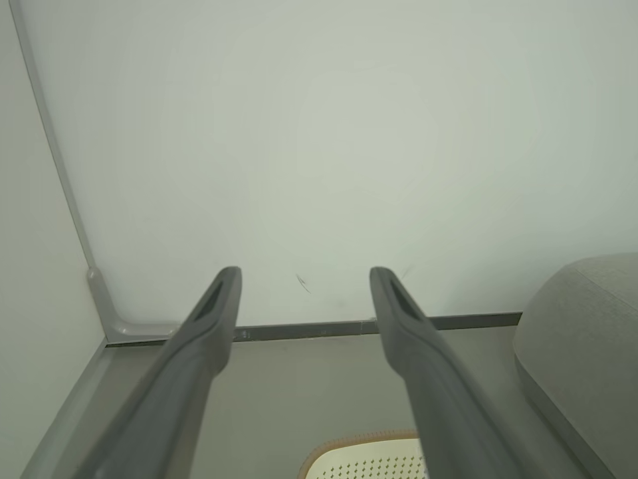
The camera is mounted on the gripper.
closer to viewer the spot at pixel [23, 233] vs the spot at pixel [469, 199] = spot at pixel [23, 233]
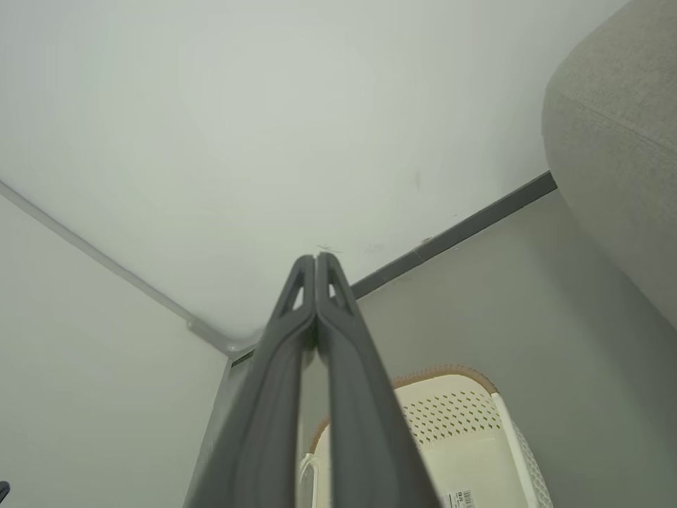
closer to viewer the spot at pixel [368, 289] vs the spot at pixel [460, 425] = spot at pixel [460, 425]
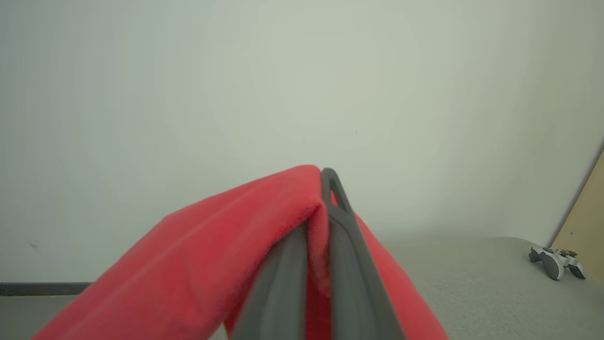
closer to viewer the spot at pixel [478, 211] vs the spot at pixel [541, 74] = spot at pixel [541, 74]
